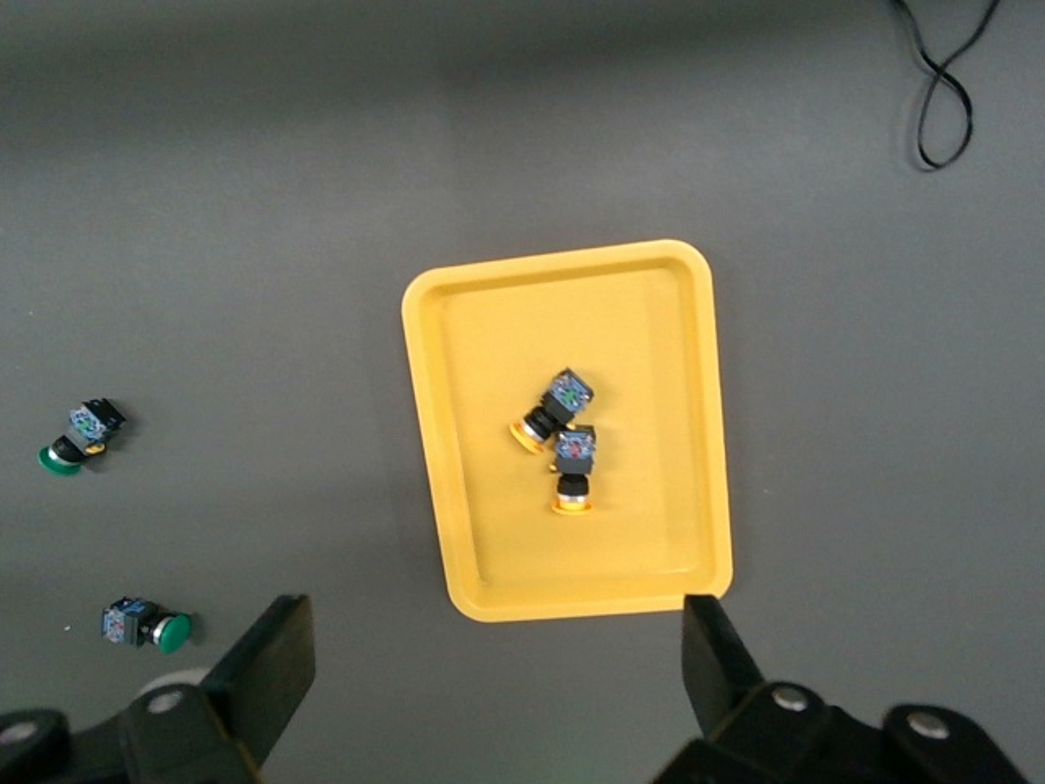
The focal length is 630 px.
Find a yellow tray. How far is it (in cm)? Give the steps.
Position in the image: (653, 327)
Opposite edges: (552, 254), (592, 614)
Span in pixels = √((592 − 552)² + (614 − 254)²) = 362 px
True span ≈ 33.4 cm
Distance = focal length × true span / span in pixels = 630 × 33.4 / 362 = 58.1 cm
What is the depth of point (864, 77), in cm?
50.7
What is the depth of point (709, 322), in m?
0.530
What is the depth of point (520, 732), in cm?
66.1
